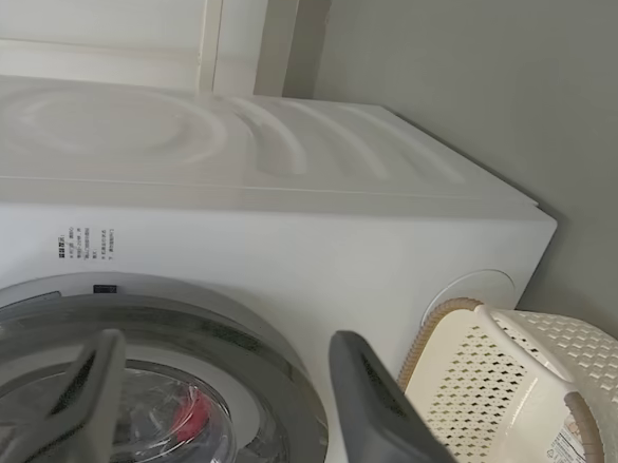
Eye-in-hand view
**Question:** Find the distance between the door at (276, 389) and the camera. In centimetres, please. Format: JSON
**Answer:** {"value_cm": 49.5}

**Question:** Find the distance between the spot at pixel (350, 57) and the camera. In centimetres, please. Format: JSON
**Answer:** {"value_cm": 112.2}

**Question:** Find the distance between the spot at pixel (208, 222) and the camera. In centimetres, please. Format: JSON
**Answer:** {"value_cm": 44.9}

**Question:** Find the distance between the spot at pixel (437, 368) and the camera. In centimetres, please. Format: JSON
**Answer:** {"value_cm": 60.0}

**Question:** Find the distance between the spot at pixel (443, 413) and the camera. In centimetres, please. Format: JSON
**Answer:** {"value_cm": 63.1}

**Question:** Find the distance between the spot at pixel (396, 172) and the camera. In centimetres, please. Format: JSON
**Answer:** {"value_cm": 63.7}

